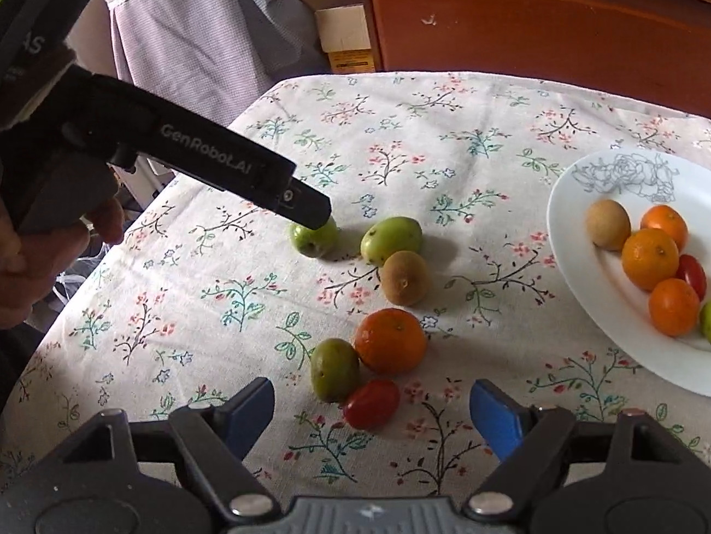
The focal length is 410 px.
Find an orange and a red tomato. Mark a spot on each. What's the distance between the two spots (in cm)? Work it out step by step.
Orange: pixel (391, 340), depth ≈ 18.4 cm
Red tomato: pixel (371, 404), depth ≈ 17.8 cm
Offset across the image ≈ 2.9 cm
Depth offset = 18.4 - 17.8 = 0.6 cm
Distance = sqrt(offset across the image^2 + depth offset^2) = sqrt(2.9^2 + 0.6^2) = 3.0 cm
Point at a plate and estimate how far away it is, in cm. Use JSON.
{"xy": [621, 178], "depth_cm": 24.6}
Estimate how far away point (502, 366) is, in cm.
19.2
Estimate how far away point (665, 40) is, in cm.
23.8
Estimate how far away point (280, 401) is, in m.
0.199
